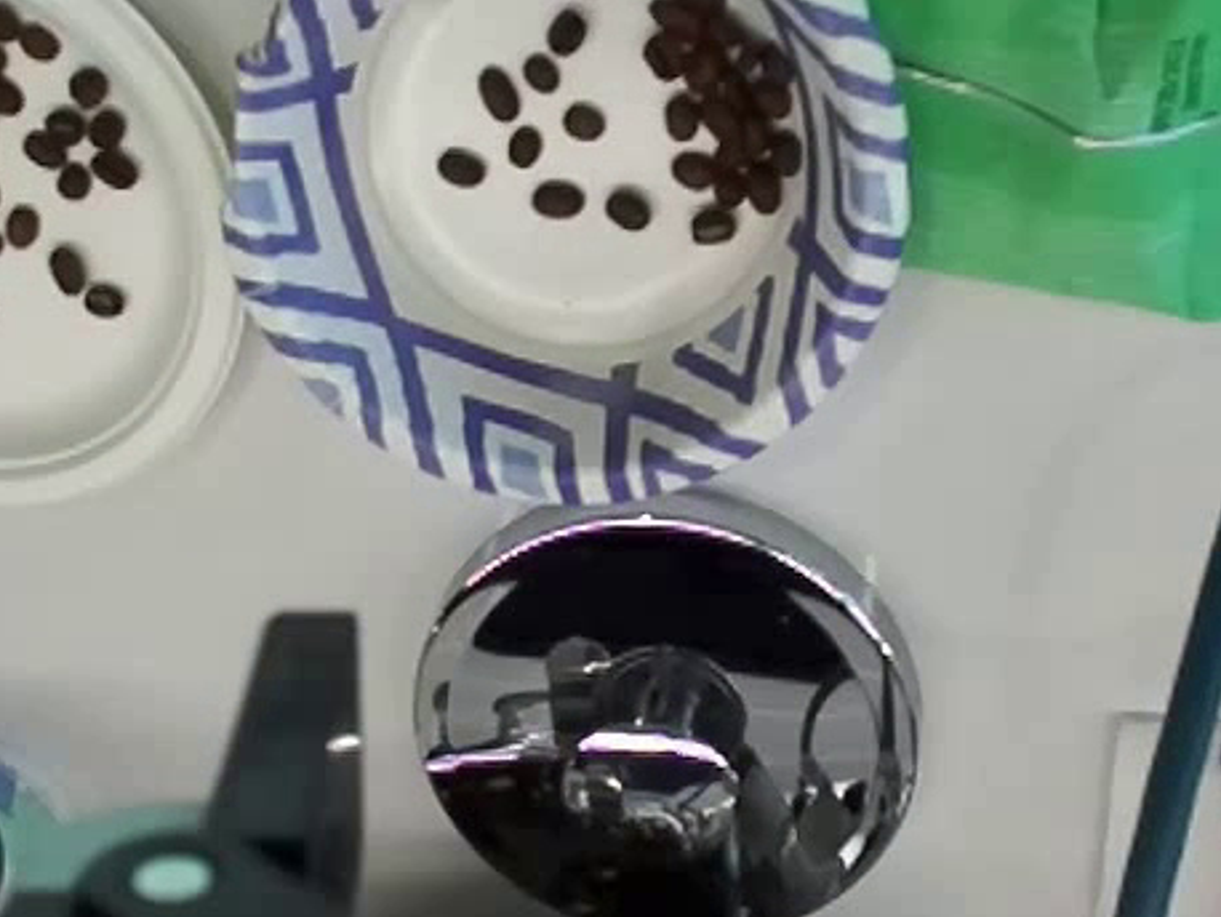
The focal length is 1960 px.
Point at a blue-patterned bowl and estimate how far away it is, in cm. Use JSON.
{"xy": [571, 358], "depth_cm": 45.9}
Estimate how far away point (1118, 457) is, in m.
0.448
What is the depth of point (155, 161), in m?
0.461
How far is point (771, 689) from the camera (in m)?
0.478
